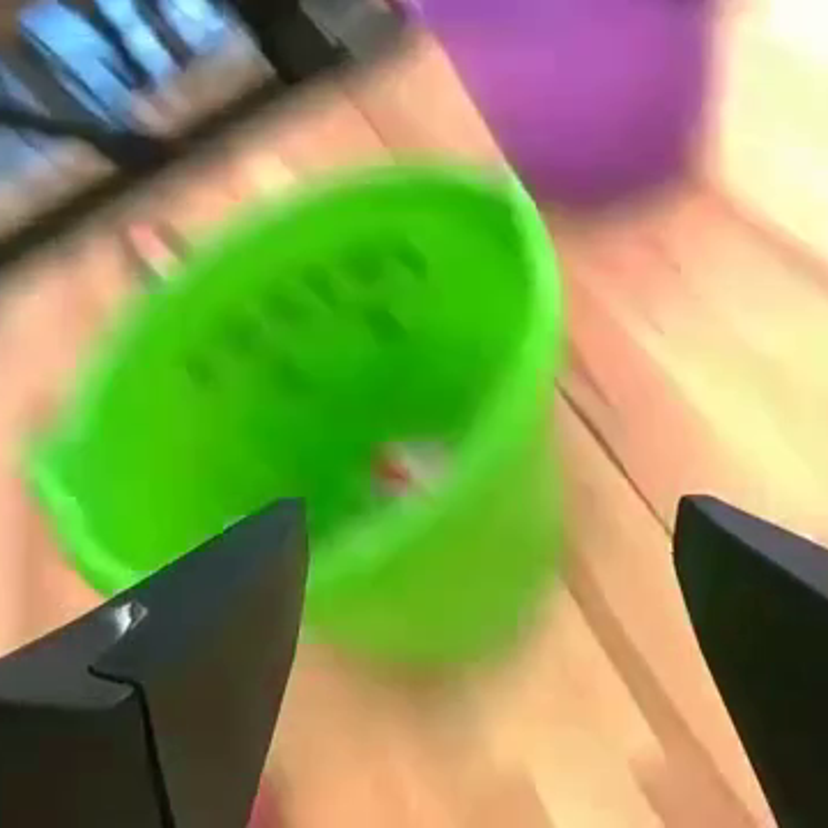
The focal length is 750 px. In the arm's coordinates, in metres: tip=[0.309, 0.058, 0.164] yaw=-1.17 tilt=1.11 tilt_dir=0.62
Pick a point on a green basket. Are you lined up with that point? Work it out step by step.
Green basket: pixel (311, 394)
Where the gripper would land if it went straight down: (699, 799)
Error right in the image ≈ -0.116 m
Error up in the image ≈ 0.154 m
Image right, in the arm's axes = (cos(yaw), sin(yaw)) = (cos(-1.17), sin(-1.17)) = (0.390, -0.921)
Image up, in the arm's axes = (-sin(yaw), cos(yaw)) = (0.921, 0.390)
Move = error right × image right + error up × image up = -0.116 × (0.390, -0.921) + 0.154 × (0.921, 0.390) = (0.097, 0.167) m
New position = tip + move = (0.309, 0.058) + (0.097, 0.167) = (0.406, 0.225) m
Length of the move = √(0.097² + 0.167²) = 0.193 m
Lined up (within 0.02 m)? 0.193 ≥ 0.02, so no
